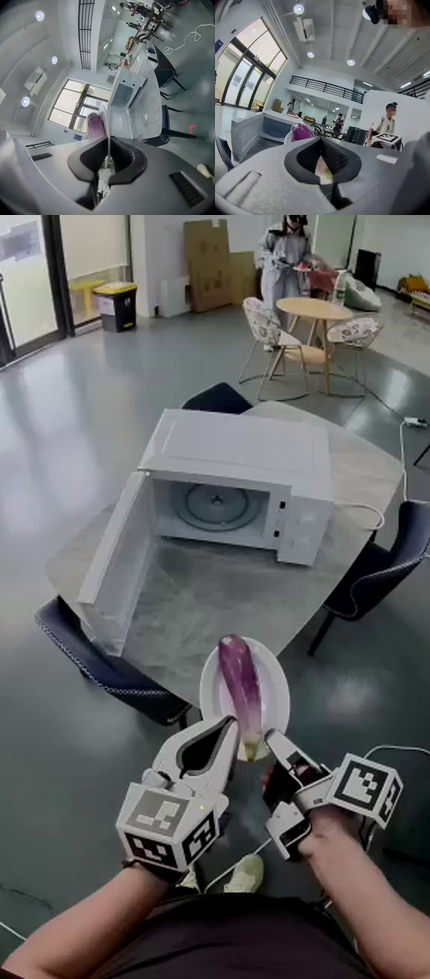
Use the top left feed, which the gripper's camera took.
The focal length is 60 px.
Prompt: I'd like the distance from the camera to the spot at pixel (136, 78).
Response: Maybe 1.6 ft.

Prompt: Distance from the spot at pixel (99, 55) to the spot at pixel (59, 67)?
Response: approx 10.6 ft

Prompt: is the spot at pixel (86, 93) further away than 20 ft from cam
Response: no

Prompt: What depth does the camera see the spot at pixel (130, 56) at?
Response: It's about 7.2 ft away.

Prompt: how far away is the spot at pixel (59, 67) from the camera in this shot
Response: Roughly 12.6 ft from the viewpoint.

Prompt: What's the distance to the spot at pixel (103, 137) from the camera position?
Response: 0.3 ft from the camera.

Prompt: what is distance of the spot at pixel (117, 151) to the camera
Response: The spot at pixel (117, 151) sits about 0.3 ft away.

